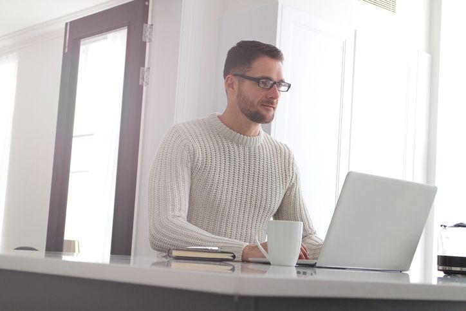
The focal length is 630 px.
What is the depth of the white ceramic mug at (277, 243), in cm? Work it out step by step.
Edge pixels: (255, 242), (301, 242)
Real size ≈ 10.2 cm
Apparent size = 301 - 255 = 46 px
Depth = focal length × real size / apparent size = 630 × 10.2 / 46 = 139.7 cm
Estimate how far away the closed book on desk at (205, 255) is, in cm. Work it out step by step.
Edge pixels: (167, 252), (235, 256)
Real size ≈ 13.5 cm
Apparent size = √((235 - 167)² + (256 - 252)²) = 68 px
Depth = focal length × real size / apparent size = 630 × 13.5 / 68 = 125.1 cm
